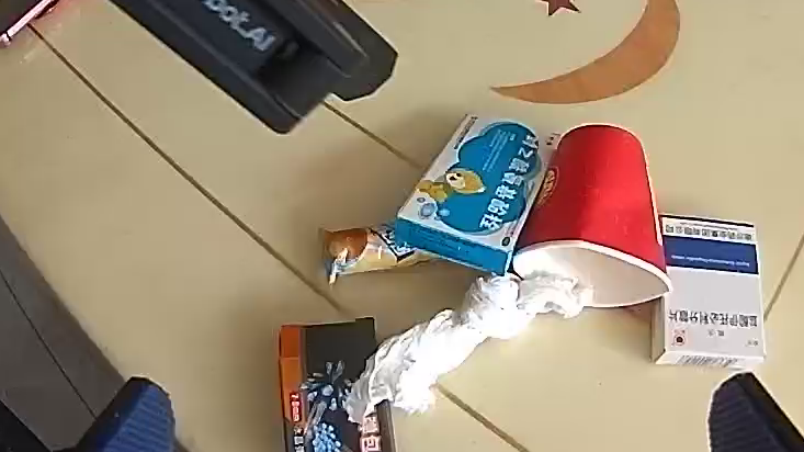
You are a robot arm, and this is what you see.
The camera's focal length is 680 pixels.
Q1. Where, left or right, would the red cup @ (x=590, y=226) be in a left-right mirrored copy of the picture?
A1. Left.

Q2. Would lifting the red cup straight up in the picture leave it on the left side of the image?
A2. No.

